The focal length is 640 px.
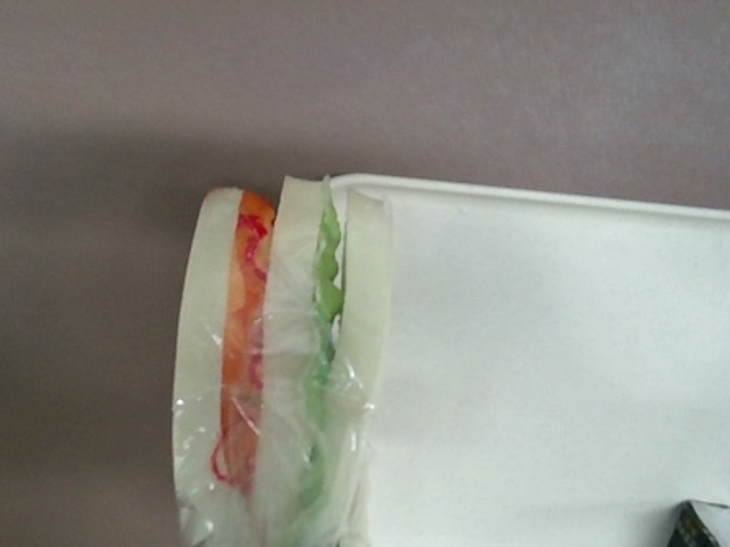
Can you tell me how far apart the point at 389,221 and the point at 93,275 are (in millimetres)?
147

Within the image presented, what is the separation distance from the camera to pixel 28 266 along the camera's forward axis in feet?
0.84

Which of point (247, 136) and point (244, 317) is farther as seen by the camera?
point (247, 136)

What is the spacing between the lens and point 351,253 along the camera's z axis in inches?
6.14

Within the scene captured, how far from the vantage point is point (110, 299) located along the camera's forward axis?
0.26m

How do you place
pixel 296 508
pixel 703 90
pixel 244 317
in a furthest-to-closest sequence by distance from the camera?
pixel 703 90 > pixel 244 317 > pixel 296 508

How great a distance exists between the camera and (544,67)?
0.23 m

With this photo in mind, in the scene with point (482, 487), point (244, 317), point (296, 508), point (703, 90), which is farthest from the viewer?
point (482, 487)

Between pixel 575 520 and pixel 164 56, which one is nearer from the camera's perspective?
pixel 164 56

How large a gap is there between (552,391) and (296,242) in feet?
0.50

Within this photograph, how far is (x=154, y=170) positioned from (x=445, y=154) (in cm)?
11.0

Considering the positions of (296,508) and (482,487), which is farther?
(482,487)

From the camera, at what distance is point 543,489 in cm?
26.7

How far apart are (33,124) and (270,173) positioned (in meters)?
0.09

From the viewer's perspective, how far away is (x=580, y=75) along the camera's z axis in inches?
9.13

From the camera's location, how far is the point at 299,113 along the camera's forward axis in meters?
0.24

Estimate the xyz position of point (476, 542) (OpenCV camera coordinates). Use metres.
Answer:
(0.050, 0.121, 0.274)

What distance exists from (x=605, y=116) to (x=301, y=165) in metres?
0.11

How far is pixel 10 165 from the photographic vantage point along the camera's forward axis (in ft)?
0.81

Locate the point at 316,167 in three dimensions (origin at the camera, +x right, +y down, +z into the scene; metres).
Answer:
(-0.018, -0.039, 0.242)

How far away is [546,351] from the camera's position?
0.25m

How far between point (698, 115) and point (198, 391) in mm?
203

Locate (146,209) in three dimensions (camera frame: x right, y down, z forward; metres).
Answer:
(-0.085, -0.024, 0.248)
